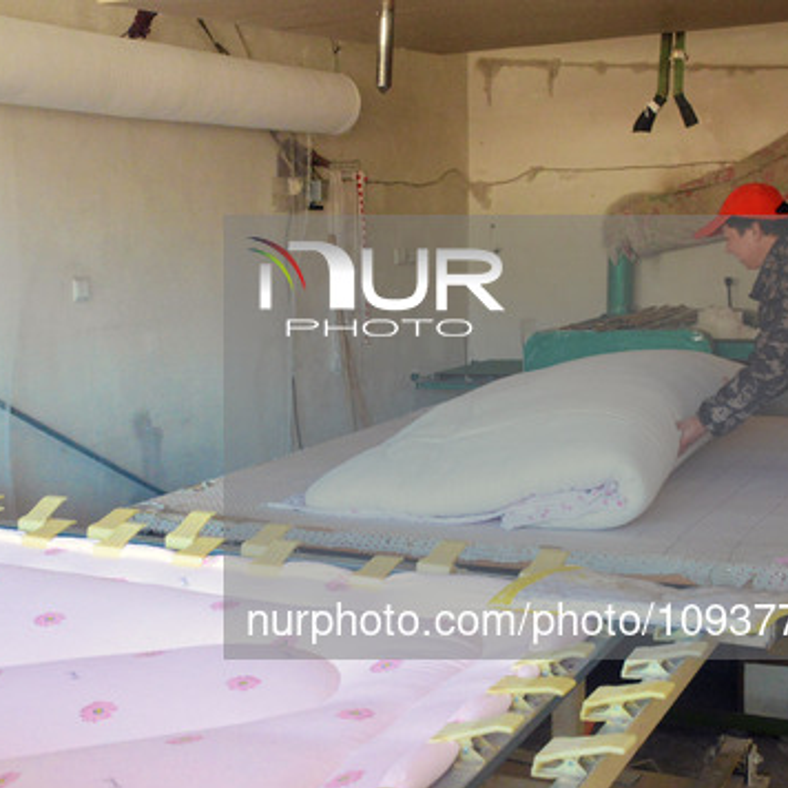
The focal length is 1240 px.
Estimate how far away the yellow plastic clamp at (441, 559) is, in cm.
210.2
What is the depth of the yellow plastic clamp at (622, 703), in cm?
145.8
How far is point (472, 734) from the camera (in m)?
1.371
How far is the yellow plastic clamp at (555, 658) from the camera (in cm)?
161.7
